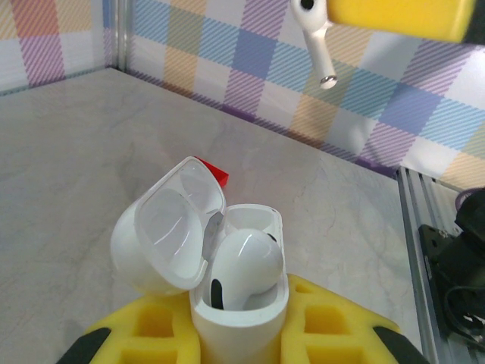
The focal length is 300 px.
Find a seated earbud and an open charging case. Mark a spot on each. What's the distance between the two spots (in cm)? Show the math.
Seated earbud: at (244, 262), depth ≈ 6.0 cm
Open charging case: at (241, 327), depth ≈ 5.4 cm
Offset in the image plane ≈ 1.0 cm
Depth offset = 6.0 − 5.4 = 0.6 cm
Total distance = √(offset in the image plane² + depth offset²) = √(1.0² + 0.6²) = 1.2 cm
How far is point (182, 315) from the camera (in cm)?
6.4
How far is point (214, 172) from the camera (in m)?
0.432
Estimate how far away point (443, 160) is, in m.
0.631
